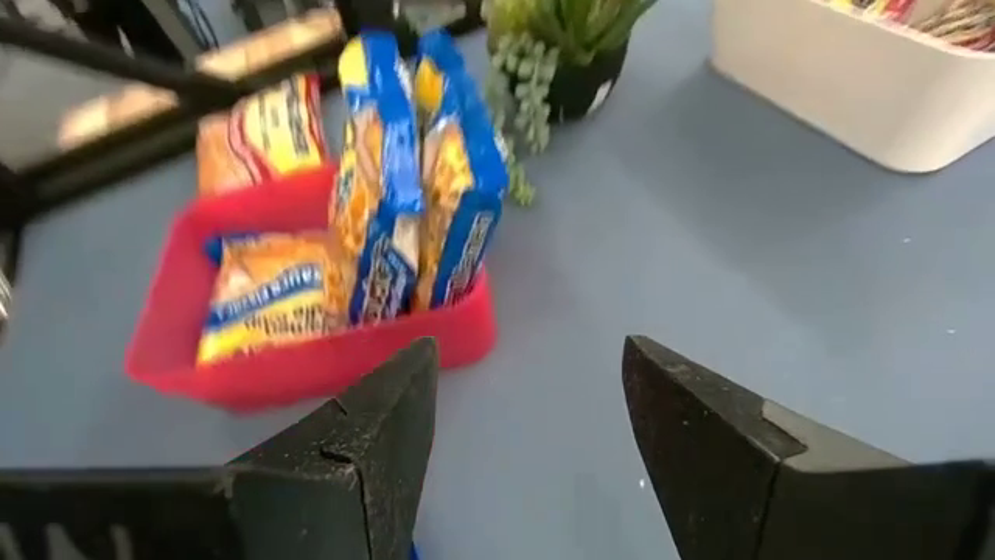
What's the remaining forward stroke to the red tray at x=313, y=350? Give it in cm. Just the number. 11.5
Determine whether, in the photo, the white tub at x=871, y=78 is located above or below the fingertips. above
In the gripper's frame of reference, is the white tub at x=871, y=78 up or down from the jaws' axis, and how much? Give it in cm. up 6.0
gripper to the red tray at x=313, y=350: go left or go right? left
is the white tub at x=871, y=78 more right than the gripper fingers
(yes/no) yes
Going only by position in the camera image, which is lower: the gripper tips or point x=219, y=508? point x=219, y=508
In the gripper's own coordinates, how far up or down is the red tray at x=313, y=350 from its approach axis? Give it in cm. down 6.1
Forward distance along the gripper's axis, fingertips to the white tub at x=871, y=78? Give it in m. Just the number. 0.198
